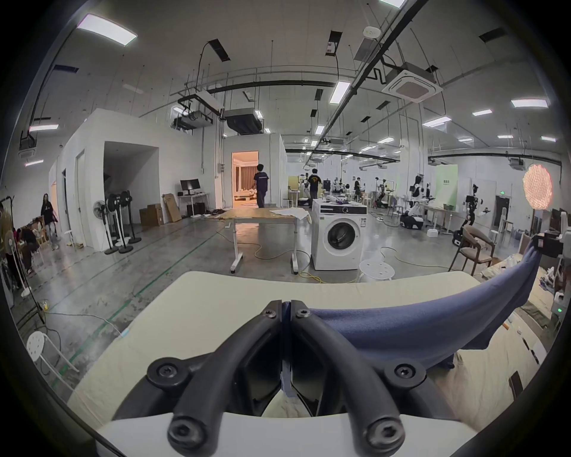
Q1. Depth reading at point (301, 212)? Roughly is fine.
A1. Approximately 1.8 m.

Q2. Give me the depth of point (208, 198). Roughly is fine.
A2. Maybe 6.0 m.

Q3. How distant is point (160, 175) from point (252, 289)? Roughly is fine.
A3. ~5.1 m

